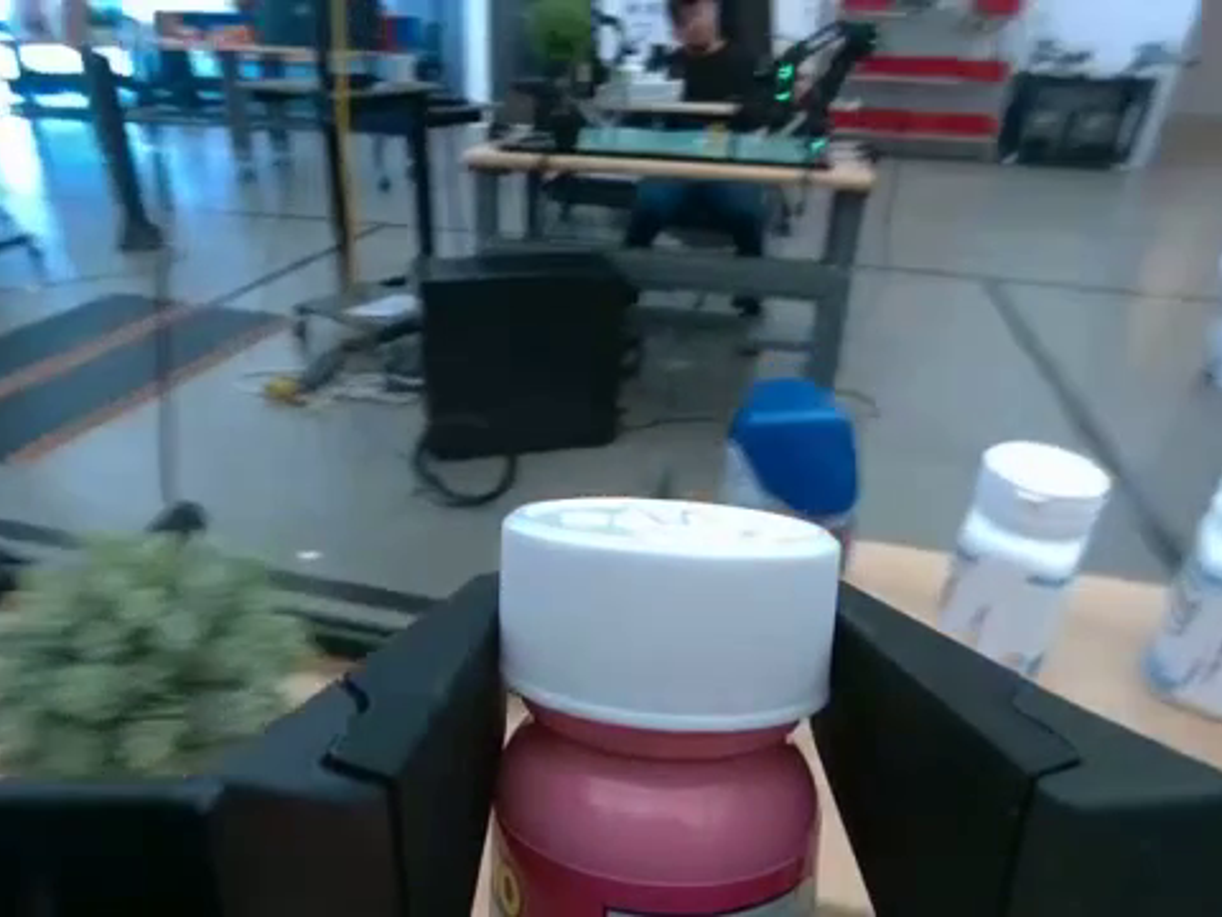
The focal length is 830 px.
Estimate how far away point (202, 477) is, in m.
2.38
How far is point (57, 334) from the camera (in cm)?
336.1
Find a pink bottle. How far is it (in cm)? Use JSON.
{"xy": [668, 597], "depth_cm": 7.9}
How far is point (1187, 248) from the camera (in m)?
4.17
